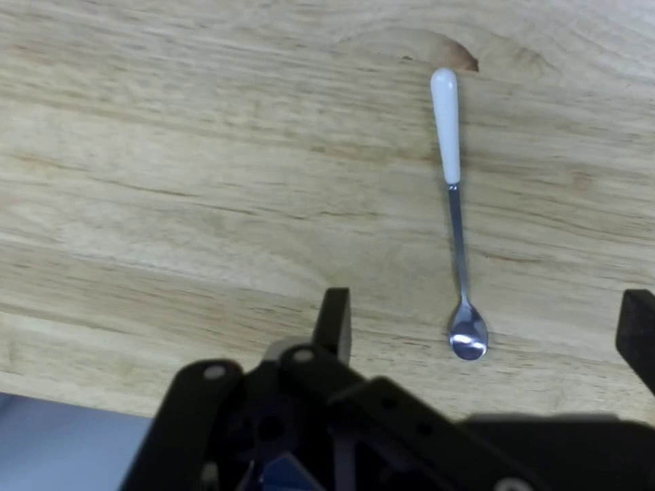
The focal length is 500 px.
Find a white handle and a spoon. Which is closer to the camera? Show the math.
White handle: at (444, 84), depth ≈ 25.6 cm
Spoon: at (469, 333), depth ≈ 31.0 cm
Comparison: 25.6 < 31.0
Closer: white handle
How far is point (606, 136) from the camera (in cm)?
26.9
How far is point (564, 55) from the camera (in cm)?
25.5
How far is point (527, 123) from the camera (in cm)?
26.9
